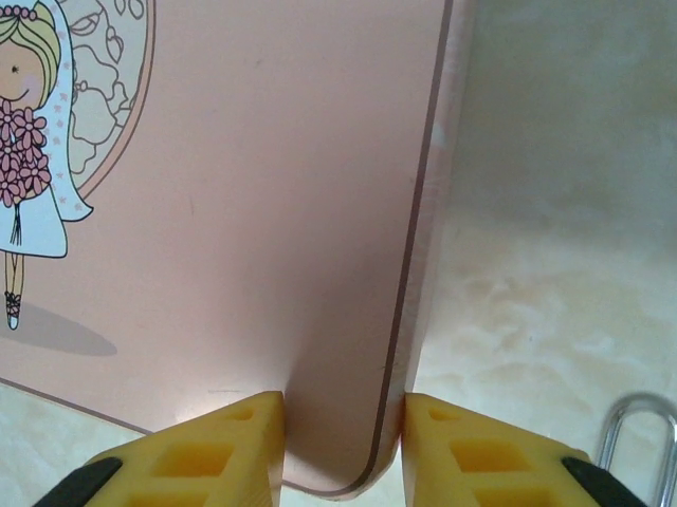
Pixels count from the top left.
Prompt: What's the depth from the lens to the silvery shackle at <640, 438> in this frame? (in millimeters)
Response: approximately 151 mm

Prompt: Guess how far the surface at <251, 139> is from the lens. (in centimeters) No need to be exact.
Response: approximately 9 cm

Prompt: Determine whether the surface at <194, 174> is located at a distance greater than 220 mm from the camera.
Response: no

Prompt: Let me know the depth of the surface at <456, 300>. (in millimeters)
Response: approximately 164 mm

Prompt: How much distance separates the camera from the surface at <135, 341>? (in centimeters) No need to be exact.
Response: approximately 10 cm

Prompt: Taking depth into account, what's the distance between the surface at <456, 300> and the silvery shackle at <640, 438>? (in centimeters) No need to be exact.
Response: approximately 8 cm

